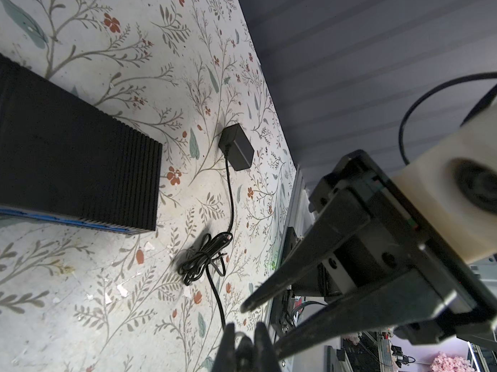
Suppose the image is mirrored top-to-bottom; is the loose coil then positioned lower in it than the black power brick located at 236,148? no
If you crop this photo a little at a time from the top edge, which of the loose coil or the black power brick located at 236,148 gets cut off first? the black power brick
